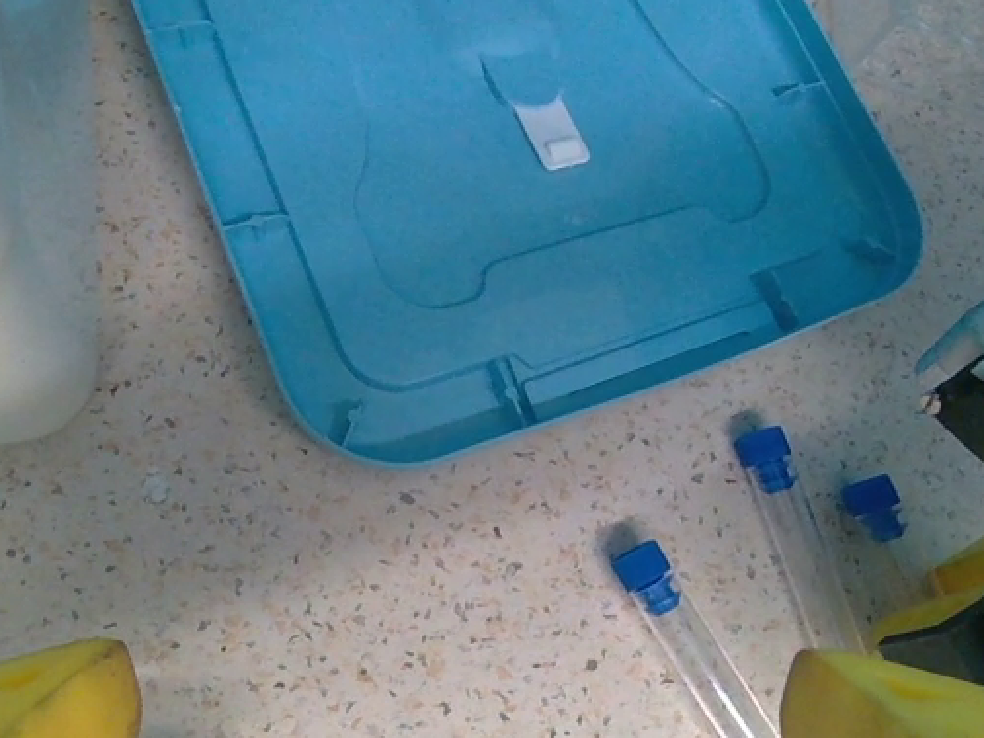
Q: After swapping the positions of the lid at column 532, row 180 and the blue cap at column 762, row 450 in an editor, which side of the blue cap at column 762, row 450 is the lid on, right or left?
A: Right.
Q: To tow the lid farther from the blue cap at column 762, row 450, which way should the robot drag it, left or right?
A: Left.
